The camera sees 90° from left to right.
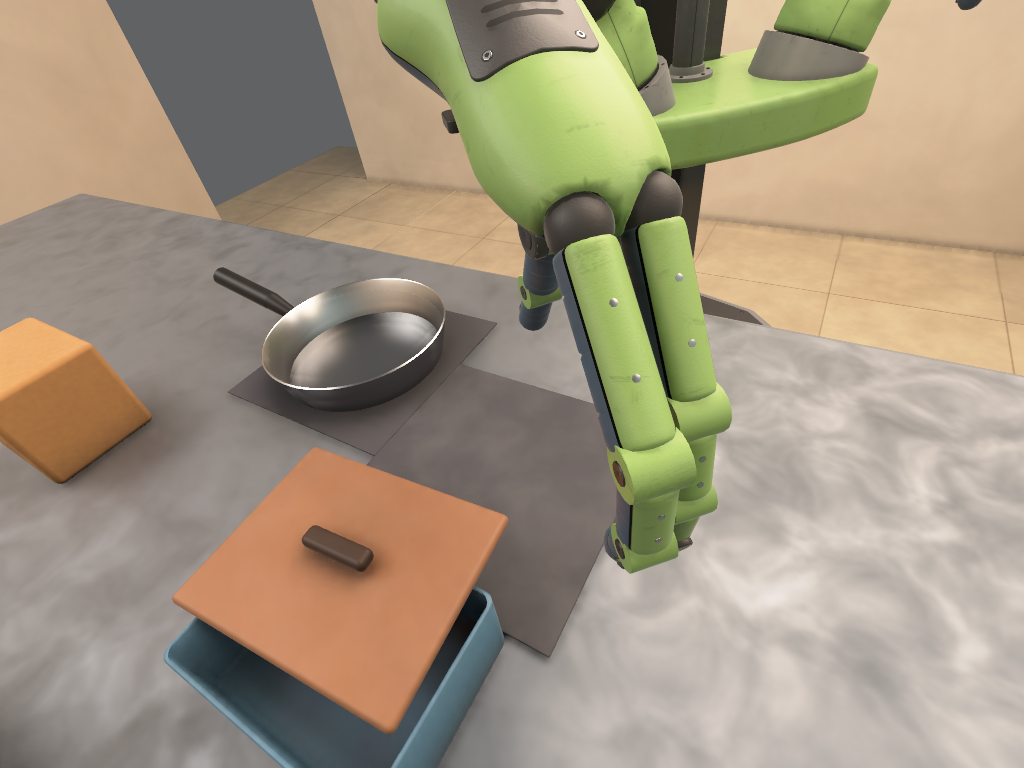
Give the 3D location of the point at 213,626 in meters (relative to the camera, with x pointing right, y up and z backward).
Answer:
(-0.175, -0.142, -0.298)

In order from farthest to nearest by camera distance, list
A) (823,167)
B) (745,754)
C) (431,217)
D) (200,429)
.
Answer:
(431,217) > (823,167) > (200,429) > (745,754)

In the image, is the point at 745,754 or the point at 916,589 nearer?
the point at 745,754

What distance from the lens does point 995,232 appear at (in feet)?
6.14

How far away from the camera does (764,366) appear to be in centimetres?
49.6

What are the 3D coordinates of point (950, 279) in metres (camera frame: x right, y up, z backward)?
(1.570, 0.374, -1.821)

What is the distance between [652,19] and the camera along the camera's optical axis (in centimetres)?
91.8

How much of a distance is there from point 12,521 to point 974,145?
259.8 centimetres

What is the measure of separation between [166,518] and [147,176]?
2.34 metres

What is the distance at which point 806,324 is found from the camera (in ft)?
5.69

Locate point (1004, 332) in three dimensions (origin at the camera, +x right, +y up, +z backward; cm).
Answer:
(154.1, 16.1, -159.2)

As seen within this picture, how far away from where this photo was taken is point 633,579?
0.36 meters

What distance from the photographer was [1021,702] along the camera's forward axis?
0.916 ft

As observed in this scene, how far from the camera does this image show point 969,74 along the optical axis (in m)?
1.65

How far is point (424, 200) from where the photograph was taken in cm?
295.3

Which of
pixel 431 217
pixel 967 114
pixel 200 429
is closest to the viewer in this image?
pixel 200 429

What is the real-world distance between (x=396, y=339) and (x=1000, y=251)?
2.40m

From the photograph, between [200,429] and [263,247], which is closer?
[200,429]

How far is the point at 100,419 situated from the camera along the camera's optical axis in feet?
1.65

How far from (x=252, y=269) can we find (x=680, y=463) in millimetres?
826

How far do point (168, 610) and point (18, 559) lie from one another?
0.17m

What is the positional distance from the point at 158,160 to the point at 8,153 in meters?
0.49
